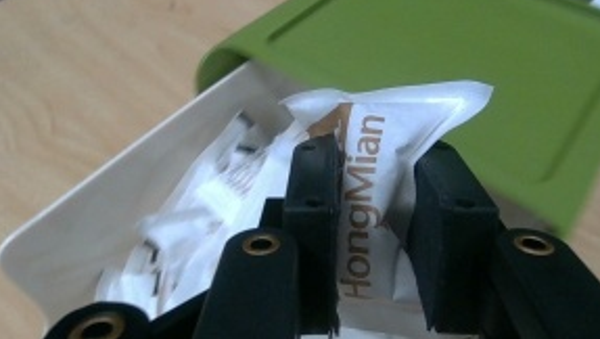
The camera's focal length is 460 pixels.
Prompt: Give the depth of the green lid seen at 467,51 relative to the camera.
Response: 17.8 centimetres

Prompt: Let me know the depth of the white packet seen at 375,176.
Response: 9.1 centimetres

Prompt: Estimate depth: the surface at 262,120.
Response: 20.9 centimetres

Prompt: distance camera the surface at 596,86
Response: 16.1 centimetres

